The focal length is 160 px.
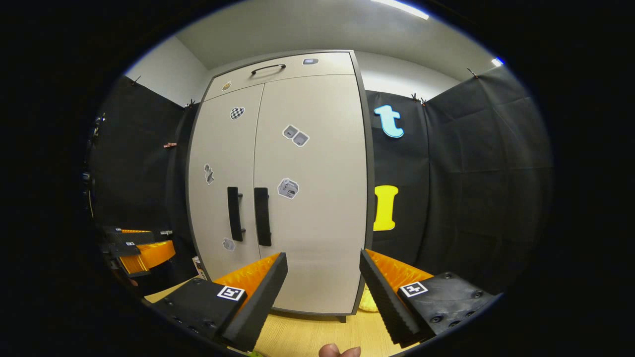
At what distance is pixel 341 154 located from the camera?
0.346 m

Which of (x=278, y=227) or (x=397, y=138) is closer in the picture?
(x=278, y=227)

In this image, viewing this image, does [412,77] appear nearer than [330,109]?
No

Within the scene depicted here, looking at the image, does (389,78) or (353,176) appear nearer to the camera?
(353,176)

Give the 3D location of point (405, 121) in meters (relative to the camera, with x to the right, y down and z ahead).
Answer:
(0.682, -0.543, 1.030)

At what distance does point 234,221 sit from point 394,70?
1929 mm

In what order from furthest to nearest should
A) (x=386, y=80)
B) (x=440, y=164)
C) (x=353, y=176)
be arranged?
(x=386, y=80), (x=440, y=164), (x=353, y=176)

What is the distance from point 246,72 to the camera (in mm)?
403

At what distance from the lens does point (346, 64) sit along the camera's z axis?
370mm

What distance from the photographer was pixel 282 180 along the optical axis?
35.2cm

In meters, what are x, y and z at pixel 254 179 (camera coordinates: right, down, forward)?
(-0.151, -0.008, 0.358)

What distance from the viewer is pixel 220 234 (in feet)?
1.302

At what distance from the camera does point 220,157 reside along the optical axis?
398mm

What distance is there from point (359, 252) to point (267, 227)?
0.226 meters

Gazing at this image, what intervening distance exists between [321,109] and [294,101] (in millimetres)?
79

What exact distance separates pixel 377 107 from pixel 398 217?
94.6 centimetres

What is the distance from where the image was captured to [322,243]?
1.131 feet

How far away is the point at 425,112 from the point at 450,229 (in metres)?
1.080

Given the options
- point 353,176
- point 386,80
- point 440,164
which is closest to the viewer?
point 353,176

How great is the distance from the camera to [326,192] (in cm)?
34.6

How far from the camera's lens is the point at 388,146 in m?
1.012

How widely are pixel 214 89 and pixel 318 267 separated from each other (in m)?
0.758

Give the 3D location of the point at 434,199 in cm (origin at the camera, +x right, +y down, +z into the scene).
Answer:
(84.2, 14.2, 92.6)
